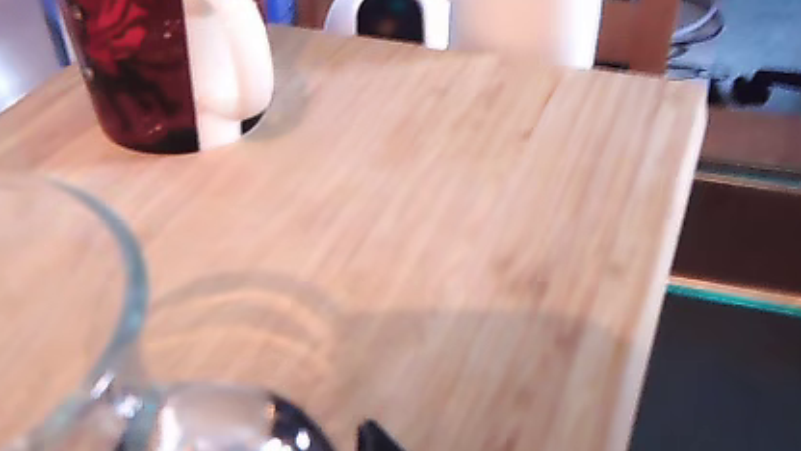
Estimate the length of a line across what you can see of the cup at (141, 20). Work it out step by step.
Real size: about 6.9 cm
Edges: (65, 25), (261, 14)
Size in the image = sqrt((261 - 65)^2 + (25 - 14)^2) = 196 px
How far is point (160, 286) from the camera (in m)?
0.27
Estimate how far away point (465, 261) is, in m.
0.28
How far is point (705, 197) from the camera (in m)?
0.44
